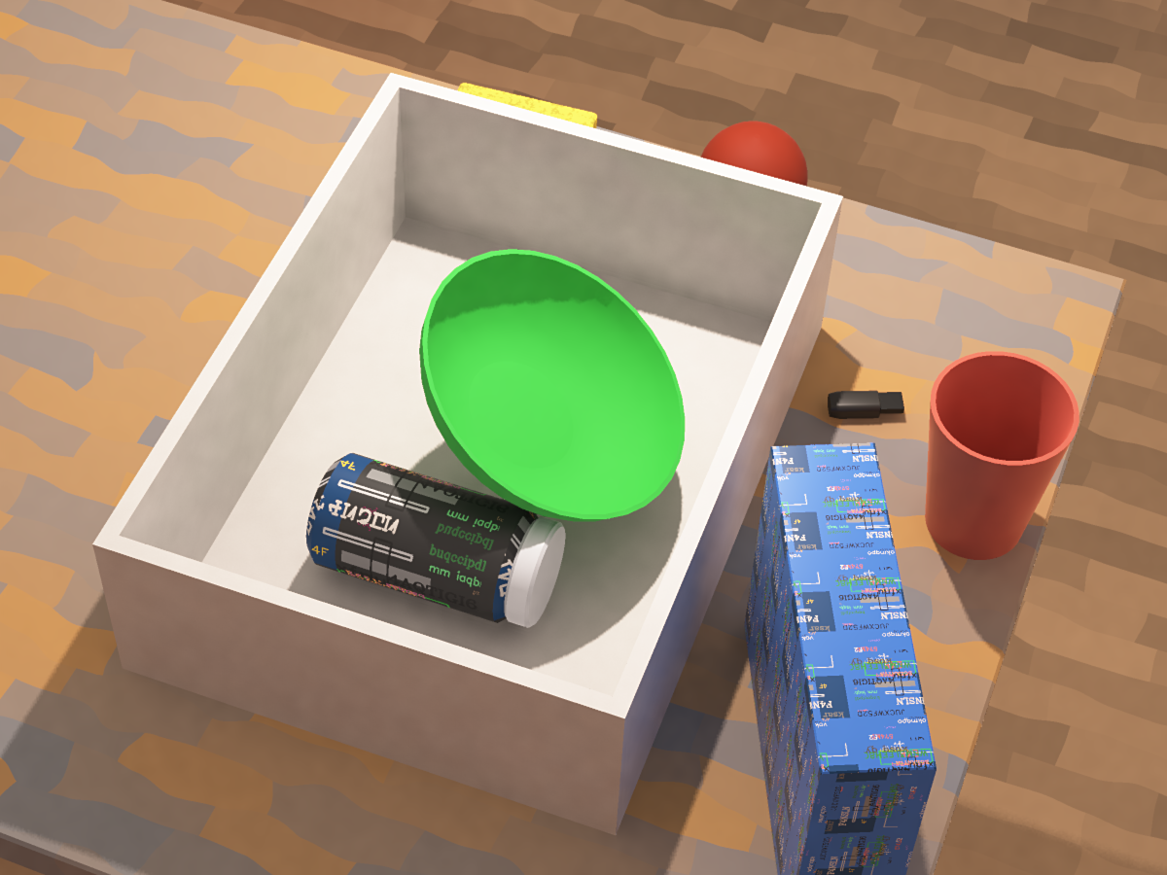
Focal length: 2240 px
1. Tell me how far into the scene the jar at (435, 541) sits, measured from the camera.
Approx. 1.26 m.
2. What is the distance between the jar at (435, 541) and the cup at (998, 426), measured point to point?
Approx. 0.35 m.
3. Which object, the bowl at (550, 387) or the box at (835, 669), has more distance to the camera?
The bowl.
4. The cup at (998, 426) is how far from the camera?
Approx. 1.35 m.
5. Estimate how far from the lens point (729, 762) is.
Approx. 1.26 m.
